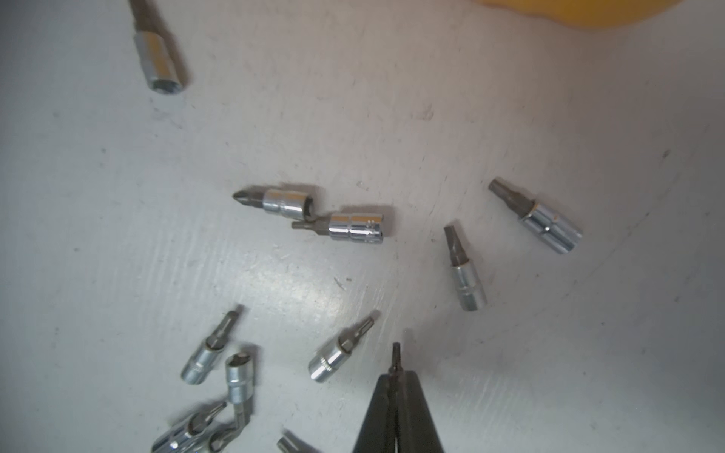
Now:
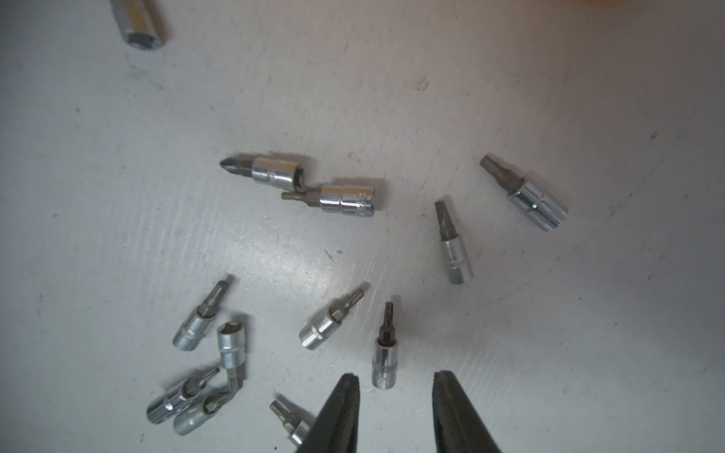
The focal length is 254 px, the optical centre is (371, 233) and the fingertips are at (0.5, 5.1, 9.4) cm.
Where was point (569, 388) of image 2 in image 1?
[598, 423]
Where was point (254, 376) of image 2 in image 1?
[261, 411]
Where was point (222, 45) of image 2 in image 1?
[237, 86]
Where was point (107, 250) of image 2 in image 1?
[122, 282]
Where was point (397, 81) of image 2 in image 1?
[403, 112]
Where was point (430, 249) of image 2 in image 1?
[441, 275]
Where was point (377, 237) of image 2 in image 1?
[386, 263]
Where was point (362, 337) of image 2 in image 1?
[372, 368]
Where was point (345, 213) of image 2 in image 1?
[354, 241]
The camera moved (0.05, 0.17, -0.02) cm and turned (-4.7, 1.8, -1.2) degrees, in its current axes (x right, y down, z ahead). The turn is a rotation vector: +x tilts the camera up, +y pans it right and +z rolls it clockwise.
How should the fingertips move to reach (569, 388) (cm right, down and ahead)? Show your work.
In image 1: (598, 423)
Lens distortion: small
Without the rotation = (598, 423) rotated by (4.7, -1.8, 1.2) degrees = (569, 392)
Disparity in y = 392 - 388 = 4 px, too small to triangulate
Estimated depth ≈ 12.8 cm
Right of the camera ≈ 10.0 cm
Down from the camera ≈ 7.3 cm
From the fingertips = (right, down, depth) - fingertips = (10.0, 7.3, 12.8) - (0.5, 5.1, 9.4) = (9.5, 2.2, 3.4) cm
Between the fingers? no
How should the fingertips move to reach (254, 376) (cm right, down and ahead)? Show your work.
In image 1: (261, 411)
Lens distortion: small
Without the rotation = (261, 411) rotated by (4.7, -1.8, 1.2) degrees = (254, 381)
Disparity in y = 381 - 376 = 5 px, too small to triangulate
Estimated depth ≈ 12.5 cm
Right of the camera ≈ -5.8 cm
Down from the camera ≈ 6.6 cm
From the fingertips = (right, down, depth) - fingertips = (-5.8, 6.6, 12.5) - (0.5, 5.1, 9.4) = (-6.3, 1.5, 3.1) cm
Between the fingers? no
